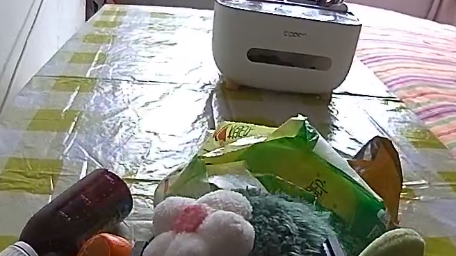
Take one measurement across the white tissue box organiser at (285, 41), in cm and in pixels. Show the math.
True size: about 19.4 cm
Edge pixels: (212, 37), (353, 58)
Size in the image = sqrt((353 - 212)^2 + (58 - 37)^2) = 143 px
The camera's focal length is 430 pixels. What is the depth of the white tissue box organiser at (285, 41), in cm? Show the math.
Depth = focal length * true size / size in the image = 430 * 19.4 / 143 = 58.3 cm
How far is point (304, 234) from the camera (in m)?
0.116
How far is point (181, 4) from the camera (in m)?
2.122
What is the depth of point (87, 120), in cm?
45.5
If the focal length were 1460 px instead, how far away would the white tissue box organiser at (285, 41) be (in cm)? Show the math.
Depth = focal length * true size / size in the image = 1460 * 19.4 / 143 = 198.1 cm
